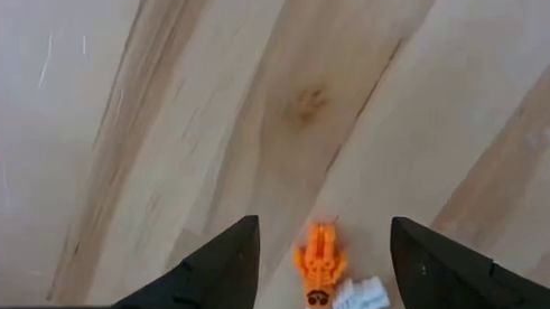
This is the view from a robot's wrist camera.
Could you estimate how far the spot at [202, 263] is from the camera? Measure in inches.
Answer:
approximately 2.9 inches
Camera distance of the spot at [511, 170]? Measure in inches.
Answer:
approximately 5.0 inches
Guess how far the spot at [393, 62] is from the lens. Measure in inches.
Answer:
approximately 4.8 inches
